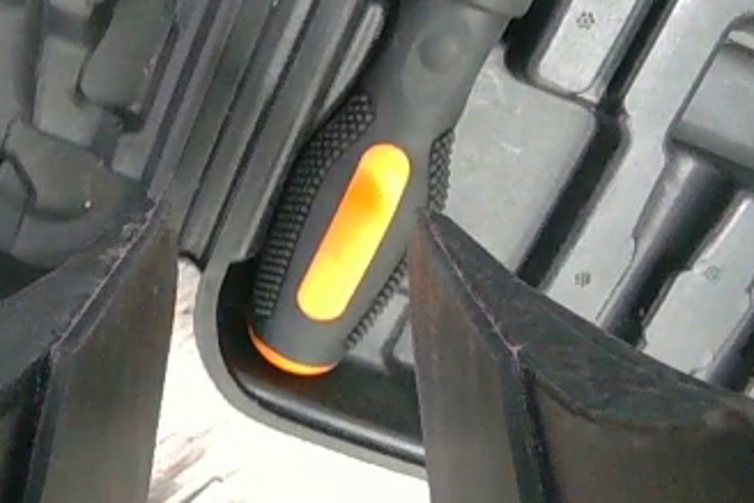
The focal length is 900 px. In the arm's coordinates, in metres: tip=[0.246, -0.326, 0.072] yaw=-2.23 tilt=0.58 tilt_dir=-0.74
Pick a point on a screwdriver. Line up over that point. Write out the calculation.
Screwdriver: pixel (371, 171)
Going straight down, the gripper lands at: (285, 174)
Gap right in the image ≈ 0.016 m
Gap up in the image ≈ 0.002 m
Image right, in the arm's axes = (cos(yaw), sin(yaw)) = (cos(-2.23), sin(-2.23)) = (-0.612, -0.790)
Image up, in the arm's axes = (-sin(yaw), cos(yaw)) = (0.790, -0.612)
Move = gap right · image right + gap up · image up = 0.016 · (-0.612, -0.790) + 0.002 · (0.790, -0.612) = (-0.008, -0.014) m
Target = tip + move = (0.246, -0.326) + (-0.008, -0.014) = (0.238, -0.340) m
Length of the move = √((-0.008)² + (-0.014)²) = 0.016 m
Already lined up (within 0.02 m)? 0.016 < 0.02, so yes
